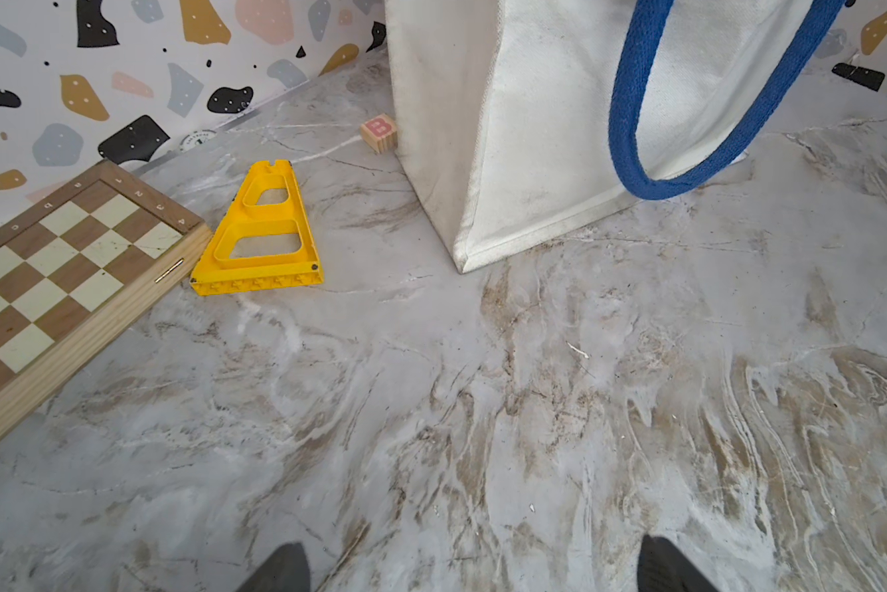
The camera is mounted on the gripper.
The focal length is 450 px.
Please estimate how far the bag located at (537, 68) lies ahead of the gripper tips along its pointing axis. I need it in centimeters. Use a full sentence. The gripper's remaining advance to be level with the bag located at (537, 68) is 22.3 centimeters.
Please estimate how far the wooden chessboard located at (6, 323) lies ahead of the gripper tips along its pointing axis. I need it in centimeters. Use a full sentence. The gripper's remaining advance to be level with the wooden chessboard located at (6, 323) is 19.9 centimeters.
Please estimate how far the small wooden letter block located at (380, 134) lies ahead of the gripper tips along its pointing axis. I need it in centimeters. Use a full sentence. The gripper's remaining advance to be level with the small wooden letter block located at (380, 134) is 39.0 centimeters.
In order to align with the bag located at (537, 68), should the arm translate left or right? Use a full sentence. In the photo, the bag located at (537, 68) is found to the right of the gripper.
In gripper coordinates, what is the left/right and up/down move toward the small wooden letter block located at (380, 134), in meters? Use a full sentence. The alignment correction needed for the small wooden letter block located at (380, 134) in the tool frame is 0.093 meters to the left and 0.035 meters up.
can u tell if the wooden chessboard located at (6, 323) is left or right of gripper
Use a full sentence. To grasp the wooden chessboard located at (6, 323), the jaws have to slide left.
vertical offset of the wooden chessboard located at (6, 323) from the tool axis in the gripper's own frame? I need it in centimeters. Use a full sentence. The up/down move of the end effector in its own frame that lines it up with the wooden chessboard located at (6, 323) is 5.3 centimeters down.
